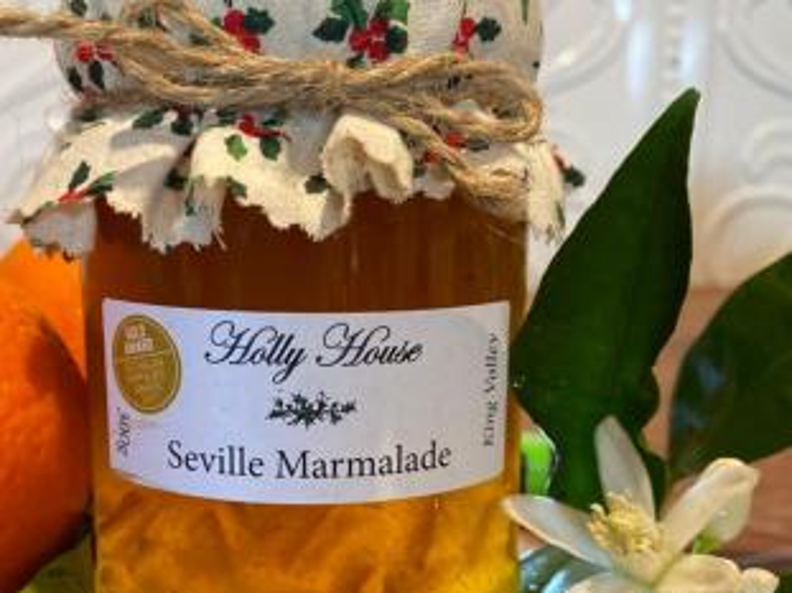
What distance separates the glass jar at x=299, y=332 from the marmalade inside jar at x=304, y=558, in centimeters? Answer: 3.6 cm.
the depth at the marmalade inside jar at x=304, y=558, in centimeters? Answer: 27.0 cm.
Estimate depth: the green leaf at x=609, y=304. Answer in centimeters. Answer: 28.0 cm.
What's the camera depth reading for the spot at x=370, y=179, in centimeters? Answer: 25.1 cm.
does the twine string around jar at x=319, y=85 exceed 10 cm in distance from the camera
Write 1 for yes and 0 for no. Answer: 1
